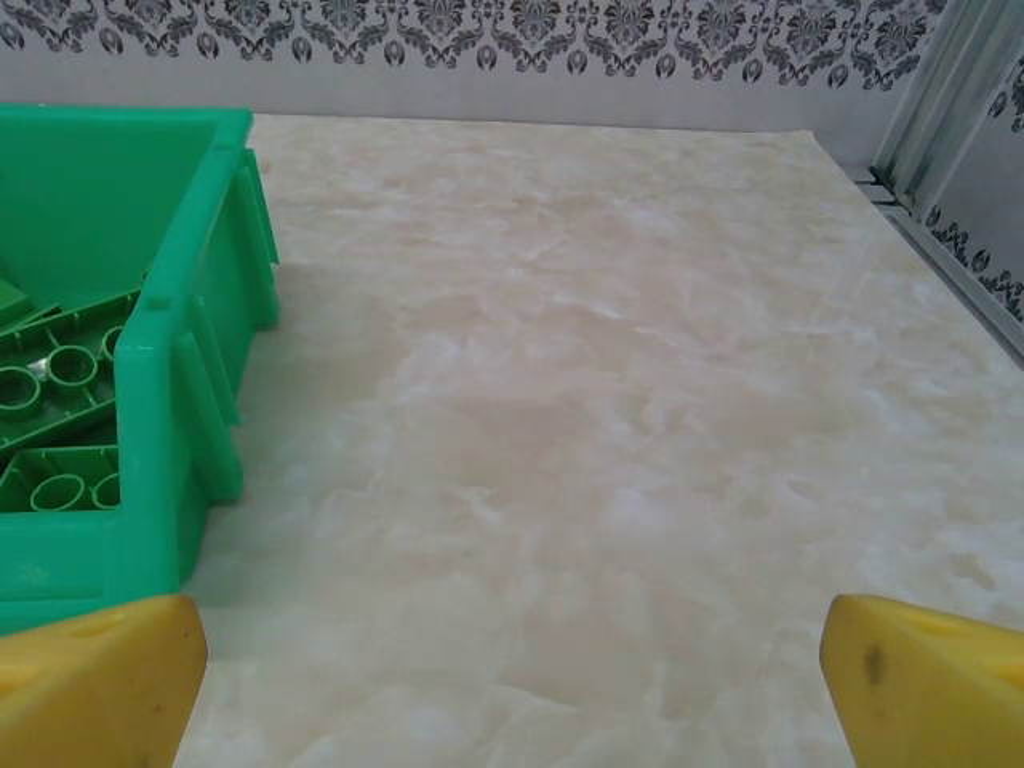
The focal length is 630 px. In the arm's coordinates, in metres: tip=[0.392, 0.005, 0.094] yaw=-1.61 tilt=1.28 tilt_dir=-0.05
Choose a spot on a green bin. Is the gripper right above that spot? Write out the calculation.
Green bin: at (160, 384)
Going straight down, the gripper lands: below the picture
Offset right in the picture ≈ -0.080 m
Offset up in the picture ≈ 0.060 m
Picture right, in the arm's axes = (cos(yaw), sin(yaw)) = (cos(-1.61), sin(-1.61)) = (-0.039, -0.999)
Picture up, in the arm's axes = (-sin(yaw), cos(yaw)) = (0.999, -0.039)
Move = offset right × picture right + offset up × picture up = -0.080 × (-0.039, -0.999) + 0.060 × (0.999, -0.039) = (0.063, 0.078) m
Goal = tip + move = (0.392, 0.005) + (0.063, 0.078) = (0.455, 0.083) m
Length of the move = √(0.063² + 0.078²) = 0.100 m
Lined up (within 0.02 m)? 0.100 ≥ 0.02, so no
